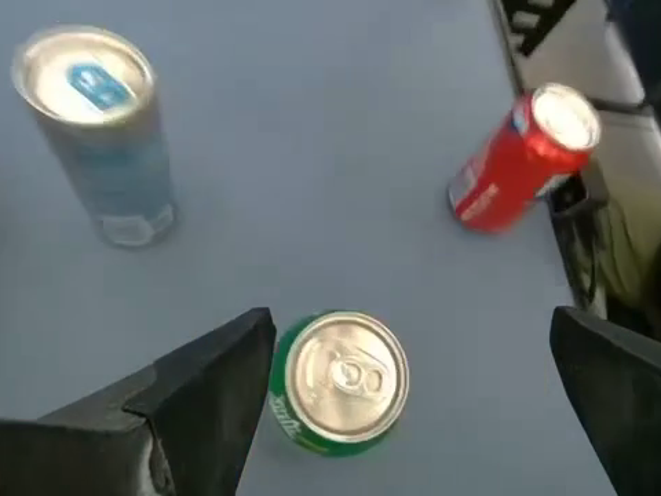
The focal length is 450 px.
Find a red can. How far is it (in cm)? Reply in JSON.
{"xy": [537, 150], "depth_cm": 29.8}
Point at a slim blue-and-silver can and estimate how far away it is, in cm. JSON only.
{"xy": [84, 77], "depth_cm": 19.1}
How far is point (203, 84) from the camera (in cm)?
37.6
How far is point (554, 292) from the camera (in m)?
0.41
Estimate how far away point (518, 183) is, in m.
0.33
